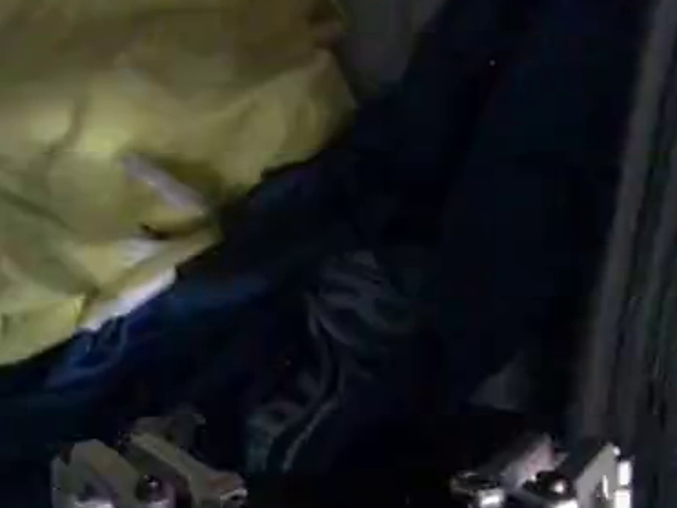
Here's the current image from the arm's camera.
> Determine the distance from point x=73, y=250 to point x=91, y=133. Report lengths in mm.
52
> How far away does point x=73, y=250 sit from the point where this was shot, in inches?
9.5
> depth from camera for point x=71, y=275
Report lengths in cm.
24.6
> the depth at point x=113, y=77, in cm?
21.3
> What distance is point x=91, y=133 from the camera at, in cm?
21.9
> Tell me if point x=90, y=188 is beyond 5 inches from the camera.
Yes.
